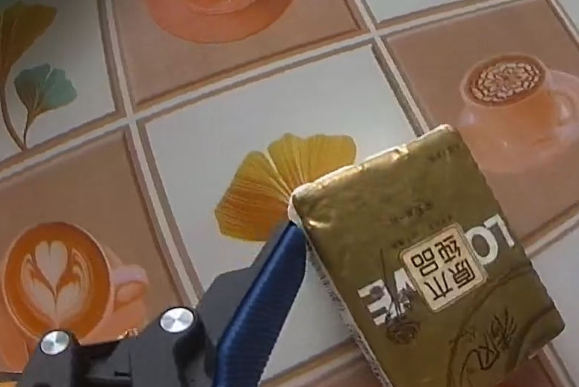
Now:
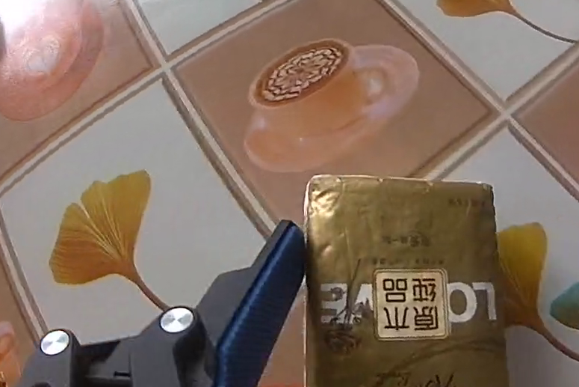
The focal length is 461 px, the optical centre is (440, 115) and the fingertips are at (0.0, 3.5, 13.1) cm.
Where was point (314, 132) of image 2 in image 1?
[515, 139]
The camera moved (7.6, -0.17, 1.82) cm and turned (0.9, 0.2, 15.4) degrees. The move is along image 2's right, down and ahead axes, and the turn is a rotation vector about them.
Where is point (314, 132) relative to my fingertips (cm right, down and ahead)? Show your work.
Same point in image 1: (515, 139)
Lens distortion: small
Without the rotation = (515, 139) rotated by (-0.9, -0.2, -15.4) degrees = (518, 126)
Parallax in x = 518 − 314 = 204 px
Pixels from centre = 518 − 440 = 78 px
Depth = (focal length × move right − pixels from centre × move ahead) ÷ parallax = (461 × 7.6 − 78 × 1.82) ÷ 204 = (3503.6 − 141.96) ÷ 204 = 3361.64 ÷ 204 = 16.5 cm
Right of the camera = (x − centre x) × depth ÷ focal length = (314 − 440) × 16.5 ÷ 461 = -4.5 cm
Down from the camera = (y − centre y) × depth ÷ focal length = (132 − 115) × 16.5 ÷ 461 = 0.6 cm
Offset = (right, down, depth) − fingertips = (-4.5, 0.6, 16.5) − (0.0, 3.5, 13.1) = (-4.5, -2.9, 3.4) cm
Between the fingers? no
